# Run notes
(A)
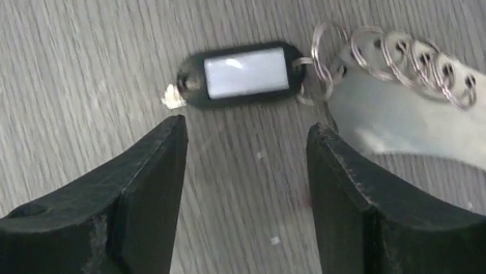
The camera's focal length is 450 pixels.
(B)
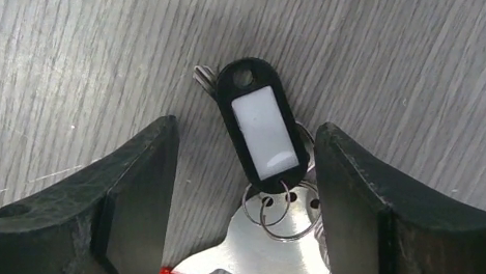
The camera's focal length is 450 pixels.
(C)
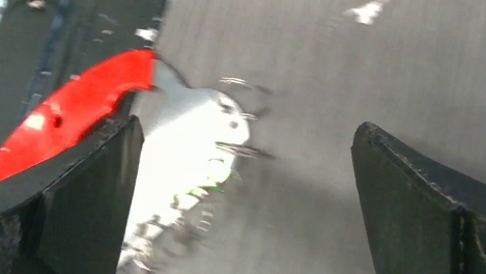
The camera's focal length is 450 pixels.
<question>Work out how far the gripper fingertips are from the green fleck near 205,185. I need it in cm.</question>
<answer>approximately 6.7 centimetres</answer>
